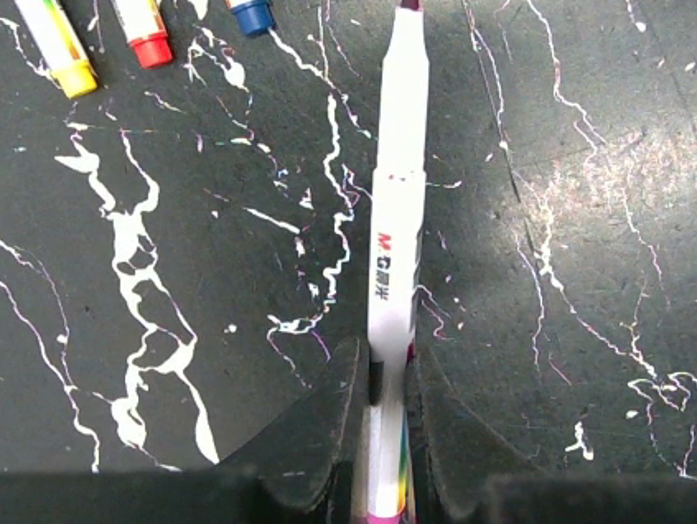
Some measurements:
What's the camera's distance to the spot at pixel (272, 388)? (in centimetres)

22.4 cm

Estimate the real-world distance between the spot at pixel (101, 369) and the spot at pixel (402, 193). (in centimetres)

15.4 cm

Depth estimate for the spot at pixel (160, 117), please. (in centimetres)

19.7 cm

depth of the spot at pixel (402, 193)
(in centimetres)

12.3 cm

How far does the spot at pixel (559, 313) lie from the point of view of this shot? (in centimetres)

20.0 cm

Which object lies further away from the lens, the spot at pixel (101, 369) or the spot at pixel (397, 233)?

the spot at pixel (101, 369)

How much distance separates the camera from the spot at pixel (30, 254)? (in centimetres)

22.0 cm

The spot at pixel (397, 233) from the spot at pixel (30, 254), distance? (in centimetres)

14.8 cm

